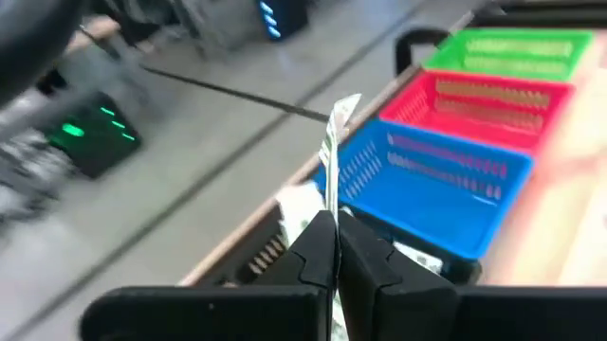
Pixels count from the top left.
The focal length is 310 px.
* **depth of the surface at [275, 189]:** 1.70 metres
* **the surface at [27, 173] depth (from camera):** 2.40 metres
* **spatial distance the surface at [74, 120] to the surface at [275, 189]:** 1.60 metres
